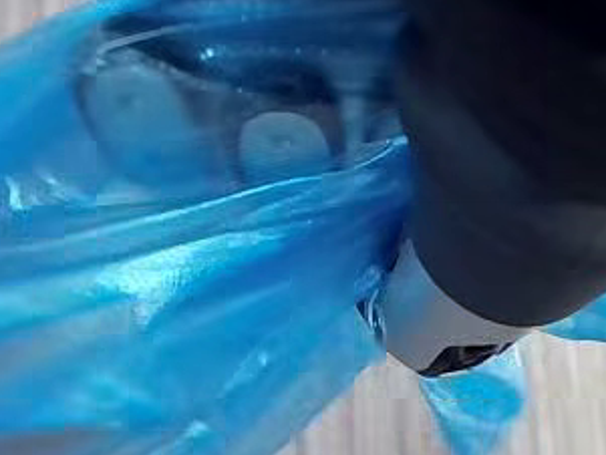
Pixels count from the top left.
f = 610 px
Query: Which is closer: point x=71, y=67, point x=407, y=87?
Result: point x=407, y=87
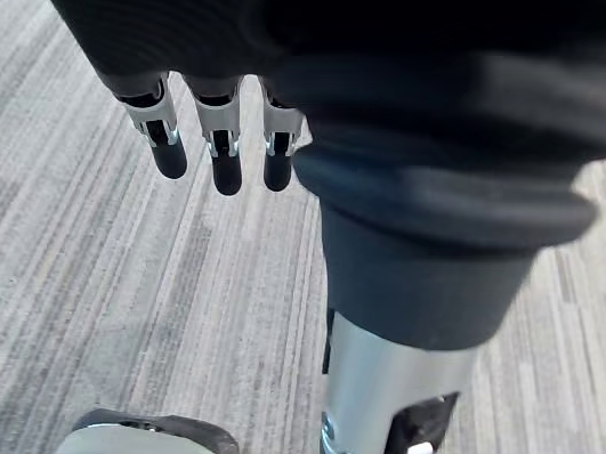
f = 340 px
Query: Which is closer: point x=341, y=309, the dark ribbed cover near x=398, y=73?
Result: dark ribbed cover near x=398, y=73
